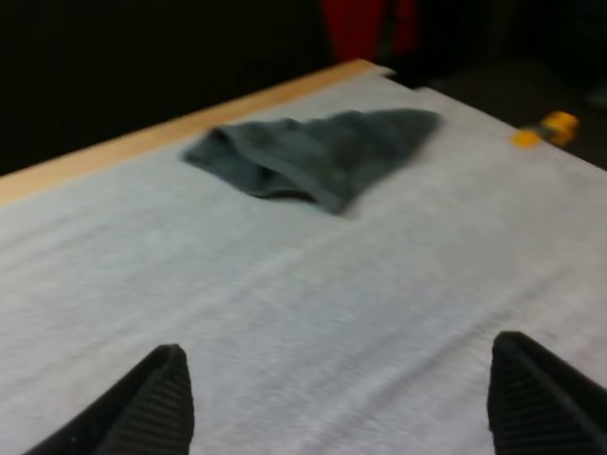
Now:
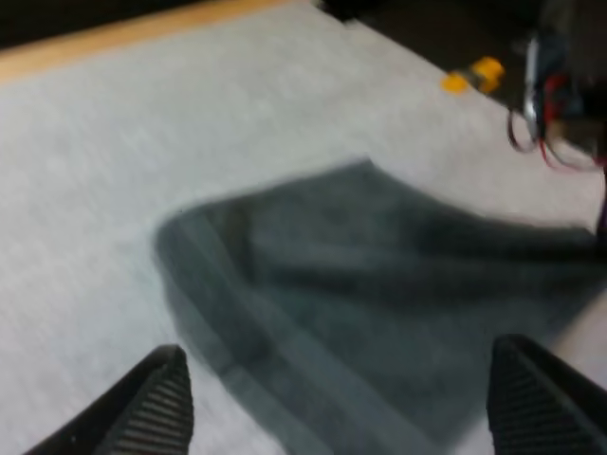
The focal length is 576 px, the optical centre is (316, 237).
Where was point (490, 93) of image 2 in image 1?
[564, 145]
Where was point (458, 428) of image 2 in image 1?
out of view
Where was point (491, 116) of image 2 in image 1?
[565, 167]
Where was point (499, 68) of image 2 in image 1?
[572, 120]
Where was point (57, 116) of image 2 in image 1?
[156, 193]
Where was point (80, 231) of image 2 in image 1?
[176, 295]
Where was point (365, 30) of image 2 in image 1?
[435, 95]
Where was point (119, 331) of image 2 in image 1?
[211, 385]
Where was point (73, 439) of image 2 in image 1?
on the gripper
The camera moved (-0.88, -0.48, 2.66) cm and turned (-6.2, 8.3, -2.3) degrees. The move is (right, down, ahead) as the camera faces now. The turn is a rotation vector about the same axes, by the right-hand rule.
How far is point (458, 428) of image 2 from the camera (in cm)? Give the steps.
Same point in image 1: out of view, so can't triangulate
Depth by eye ≈ 39.2 cm
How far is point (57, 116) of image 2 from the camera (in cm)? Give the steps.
Same point in image 1: (156, 193)
Lens distortion: small
With the camera's turn undone = (156, 193) rotated by (6.2, -8.3, 2.3) degrees = (62, 117)
Parallax in x = 62 − 57 = 5 px, too small to triangulate
Depth by eye ≈ 56.6 cm
